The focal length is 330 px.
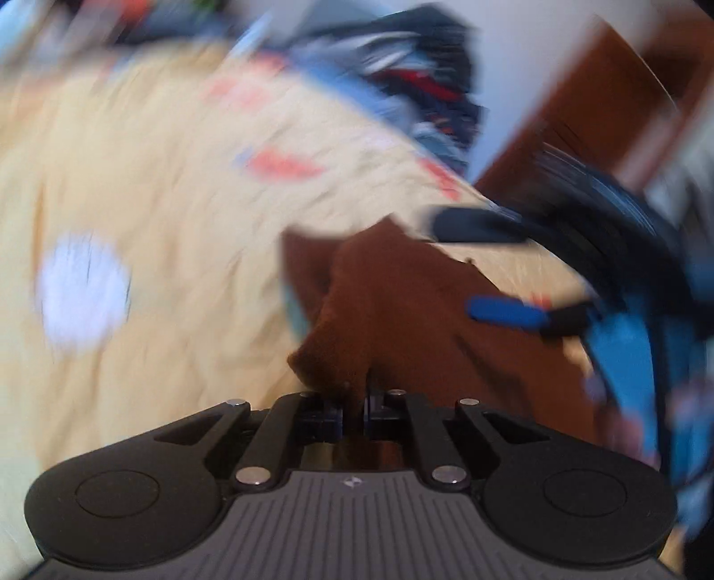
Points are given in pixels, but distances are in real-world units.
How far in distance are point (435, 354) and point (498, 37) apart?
2501 millimetres

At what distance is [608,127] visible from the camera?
5.847 feet

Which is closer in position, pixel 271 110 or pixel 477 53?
pixel 271 110

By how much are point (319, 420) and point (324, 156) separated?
1.139 ft

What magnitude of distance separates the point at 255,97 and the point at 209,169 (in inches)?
9.59

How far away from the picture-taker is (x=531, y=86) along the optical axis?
1.805 meters

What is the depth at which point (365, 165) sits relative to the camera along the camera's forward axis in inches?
16.60

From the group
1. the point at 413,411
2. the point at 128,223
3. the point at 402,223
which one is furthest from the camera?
the point at 402,223

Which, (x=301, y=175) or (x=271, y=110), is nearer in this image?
(x=301, y=175)

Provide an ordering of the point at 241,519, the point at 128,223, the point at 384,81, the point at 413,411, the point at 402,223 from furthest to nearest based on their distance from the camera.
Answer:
1. the point at 384,81
2. the point at 402,223
3. the point at 128,223
4. the point at 413,411
5. the point at 241,519

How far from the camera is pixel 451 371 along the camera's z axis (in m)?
0.224

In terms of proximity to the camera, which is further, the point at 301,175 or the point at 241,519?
the point at 301,175

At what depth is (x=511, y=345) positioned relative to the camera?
0.290m

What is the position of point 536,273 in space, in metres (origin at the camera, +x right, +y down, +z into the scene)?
(0.313, -0.045, 0.511)

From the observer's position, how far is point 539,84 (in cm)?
177.8

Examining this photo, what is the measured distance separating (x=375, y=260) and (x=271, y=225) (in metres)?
0.084

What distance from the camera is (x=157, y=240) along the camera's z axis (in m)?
0.185

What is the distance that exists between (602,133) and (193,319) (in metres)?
2.927

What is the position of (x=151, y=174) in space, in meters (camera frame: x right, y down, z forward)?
(-0.158, -0.098, 0.215)

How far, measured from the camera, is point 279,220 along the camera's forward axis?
256 mm

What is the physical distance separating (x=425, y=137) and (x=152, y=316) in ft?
6.621

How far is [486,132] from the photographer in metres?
2.101

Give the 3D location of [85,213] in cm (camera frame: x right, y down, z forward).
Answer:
(-17.6, -5.7, 16.3)
